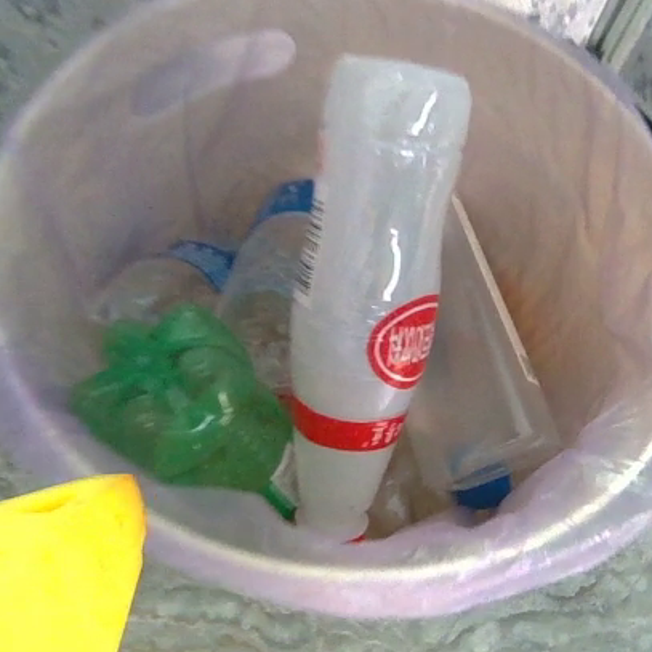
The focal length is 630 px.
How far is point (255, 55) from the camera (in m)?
0.319
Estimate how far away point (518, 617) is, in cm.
44.3
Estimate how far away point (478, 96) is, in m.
0.331
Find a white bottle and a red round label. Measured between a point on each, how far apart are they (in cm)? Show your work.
White bottle: pixel (396, 117), depth ≈ 21.0 cm
Red round label: pixel (401, 342), depth ≈ 22.9 cm
Difference in the image plane ≈ 7.7 cm
Depth difference = 22.9 − 21.0 = 1.9 cm
Straight-line distance = √(difference in the image plane² + depth difference²) = √(7.7² + 1.9²) = 7.9 cm
